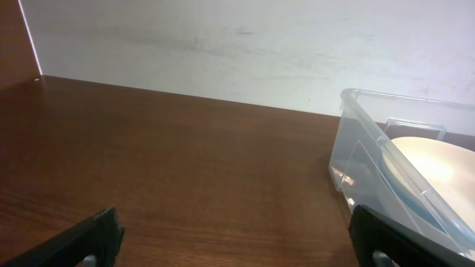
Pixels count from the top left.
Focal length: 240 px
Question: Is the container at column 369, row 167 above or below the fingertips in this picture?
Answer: above

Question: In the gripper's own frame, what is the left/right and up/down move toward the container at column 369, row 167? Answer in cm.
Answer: 15.7 centimeters to the right, 8.9 centimeters down

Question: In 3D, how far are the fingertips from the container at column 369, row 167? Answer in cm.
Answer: 24.6 centimeters

